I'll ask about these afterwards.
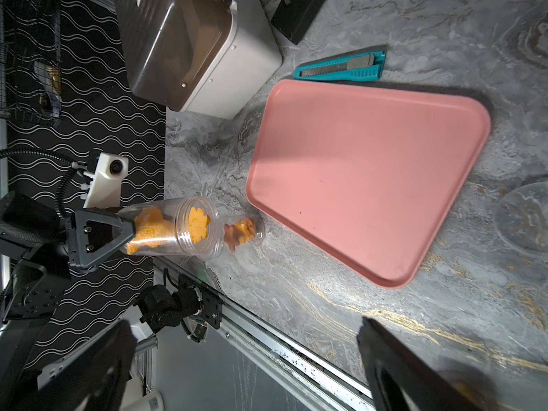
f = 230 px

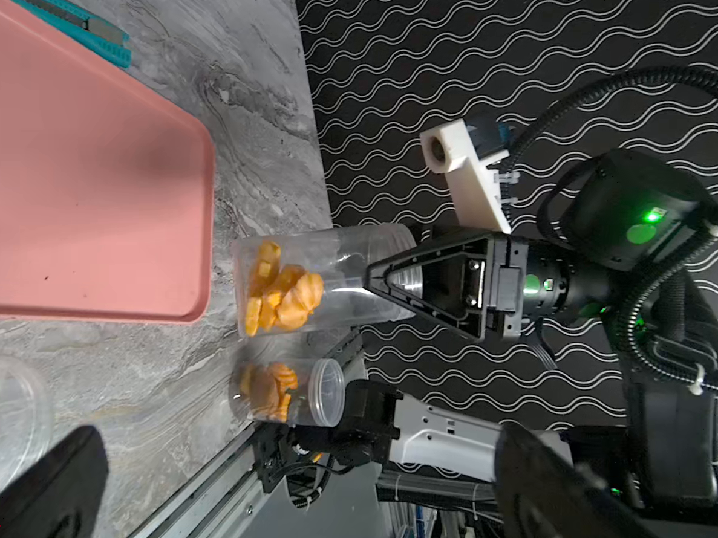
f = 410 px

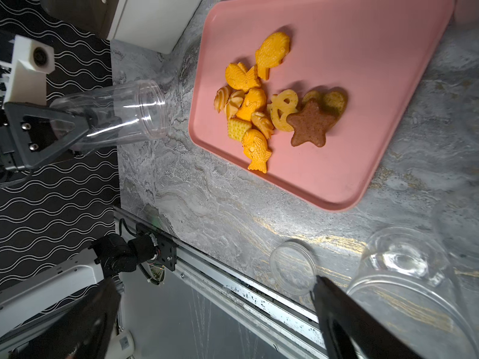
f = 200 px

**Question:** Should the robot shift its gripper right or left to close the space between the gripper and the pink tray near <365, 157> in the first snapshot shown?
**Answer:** Right.

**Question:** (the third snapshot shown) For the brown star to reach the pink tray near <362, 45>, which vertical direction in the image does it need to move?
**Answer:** Up.

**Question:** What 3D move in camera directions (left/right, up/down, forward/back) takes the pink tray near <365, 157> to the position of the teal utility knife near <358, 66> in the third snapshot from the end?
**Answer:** 1 cm left; 11 cm up; 1 cm back.

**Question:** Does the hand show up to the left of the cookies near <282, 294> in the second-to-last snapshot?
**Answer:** No.

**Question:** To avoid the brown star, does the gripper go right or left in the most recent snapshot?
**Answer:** Left.

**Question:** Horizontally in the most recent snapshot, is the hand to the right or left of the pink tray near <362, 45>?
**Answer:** Left.

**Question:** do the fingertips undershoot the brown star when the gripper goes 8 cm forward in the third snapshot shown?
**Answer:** Yes.

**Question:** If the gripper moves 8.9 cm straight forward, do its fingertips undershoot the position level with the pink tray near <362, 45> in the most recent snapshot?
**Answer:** Yes.

